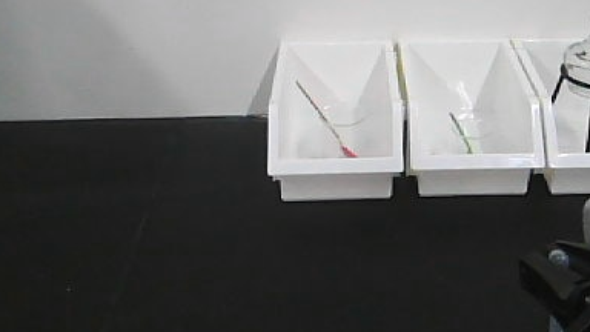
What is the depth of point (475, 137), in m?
1.00
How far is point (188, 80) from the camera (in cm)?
104.6
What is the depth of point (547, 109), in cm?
87.7
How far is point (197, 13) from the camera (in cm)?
100.8
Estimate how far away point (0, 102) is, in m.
1.05
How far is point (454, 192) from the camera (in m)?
0.89
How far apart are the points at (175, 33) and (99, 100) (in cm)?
15.7
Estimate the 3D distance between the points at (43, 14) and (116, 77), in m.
0.12
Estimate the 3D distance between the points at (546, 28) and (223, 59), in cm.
44.6
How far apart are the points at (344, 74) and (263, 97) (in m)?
0.12
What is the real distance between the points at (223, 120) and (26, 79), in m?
0.28
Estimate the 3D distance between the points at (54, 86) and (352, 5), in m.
0.43
